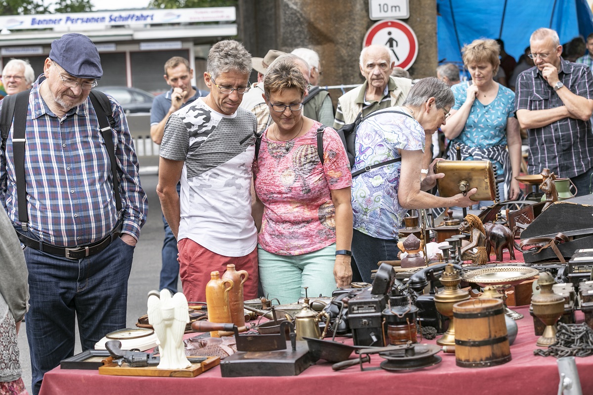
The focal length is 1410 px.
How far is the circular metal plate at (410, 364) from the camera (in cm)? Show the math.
Endpoints: (380, 366), (441, 360)
Real span ≈ 17.9 cm
Apparent span = √((441 − 380)² + (366 − 360)²) = 61 px
Depth = focal length × real span ÷ apparent span = 1410 × 17.9 ÷ 61 = 413.8 cm
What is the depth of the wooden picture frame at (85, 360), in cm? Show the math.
Endpoints: (60, 362), (102, 363)
Real span ≈ 14.3 cm
Apparent span = √((102 − 60)² + (363 − 362)²) = 42 px
Depth = focal length × real span ÷ apparent span = 1410 × 14.3 ÷ 42 = 480.1 cm
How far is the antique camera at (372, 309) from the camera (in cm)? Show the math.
Endpoints: (384, 263), (372, 345)
Real span ≈ 26.6 cm
Apparent span = √((384 − 372)² + (345 − 263)²) = 83 px
Depth = focal length × real span ÷ apparent span = 1410 × 26.6 ÷ 83 = 451.9 cm
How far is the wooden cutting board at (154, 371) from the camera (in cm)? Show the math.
Endpoints: (99, 367), (214, 366)
Real span ≈ 36.1 cm
Apparent span = √((214 − 99)² + (367 − 366)²) = 115 px
Depth = focal length × real span ÷ apparent span = 1410 × 36.1 ÷ 115 = 442.6 cm
